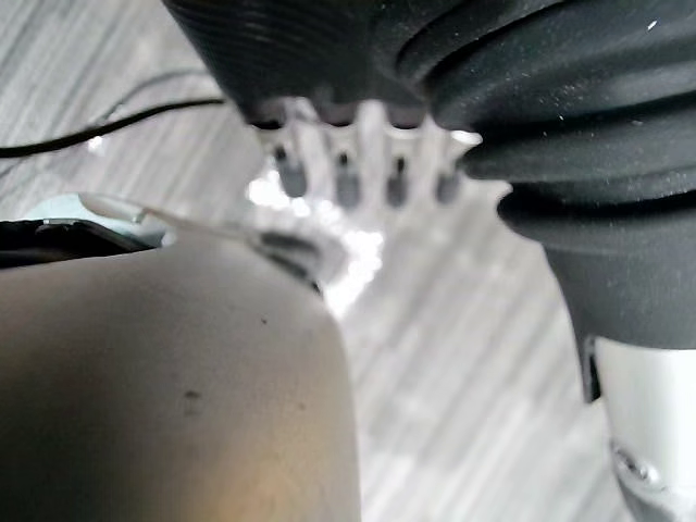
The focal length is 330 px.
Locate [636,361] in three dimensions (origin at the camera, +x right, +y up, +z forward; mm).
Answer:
(60, -20, 71)

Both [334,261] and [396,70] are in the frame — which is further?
[334,261]

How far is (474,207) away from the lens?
1.994 ft

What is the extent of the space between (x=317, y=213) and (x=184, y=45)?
329mm

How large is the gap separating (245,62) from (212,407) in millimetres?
105

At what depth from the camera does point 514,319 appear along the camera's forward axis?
2.162ft

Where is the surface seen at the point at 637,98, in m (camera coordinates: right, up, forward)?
(0.040, 0.025, 0.047)

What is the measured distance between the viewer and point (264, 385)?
0.10 metres

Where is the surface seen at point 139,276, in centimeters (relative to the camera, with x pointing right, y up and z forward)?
(-6.9, -0.2, 10.4)

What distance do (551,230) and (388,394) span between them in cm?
63.5

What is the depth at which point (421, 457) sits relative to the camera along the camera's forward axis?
681 mm

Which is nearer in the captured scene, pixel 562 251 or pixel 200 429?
pixel 562 251

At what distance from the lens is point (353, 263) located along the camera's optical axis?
0.60 meters

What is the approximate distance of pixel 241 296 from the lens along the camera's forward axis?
0.12 meters

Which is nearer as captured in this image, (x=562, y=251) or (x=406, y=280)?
(x=562, y=251)

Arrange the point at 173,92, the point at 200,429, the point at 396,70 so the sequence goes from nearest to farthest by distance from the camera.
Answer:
the point at 396,70 → the point at 200,429 → the point at 173,92

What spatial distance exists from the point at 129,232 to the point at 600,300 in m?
0.27

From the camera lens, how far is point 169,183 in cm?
54.4

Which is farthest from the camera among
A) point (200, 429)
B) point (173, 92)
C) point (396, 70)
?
point (173, 92)

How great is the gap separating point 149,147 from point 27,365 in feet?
1.81

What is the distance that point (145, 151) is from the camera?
0.53 meters

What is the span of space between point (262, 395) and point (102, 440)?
0.04m

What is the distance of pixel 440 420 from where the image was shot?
674 millimetres
